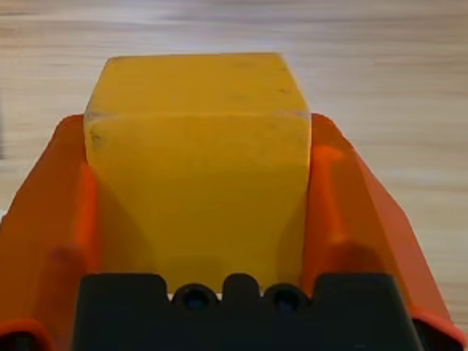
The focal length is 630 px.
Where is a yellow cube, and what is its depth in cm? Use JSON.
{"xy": [195, 138], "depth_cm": 11.9}
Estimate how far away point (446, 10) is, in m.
0.240
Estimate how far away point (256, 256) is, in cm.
12.8
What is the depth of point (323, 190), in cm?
11.6
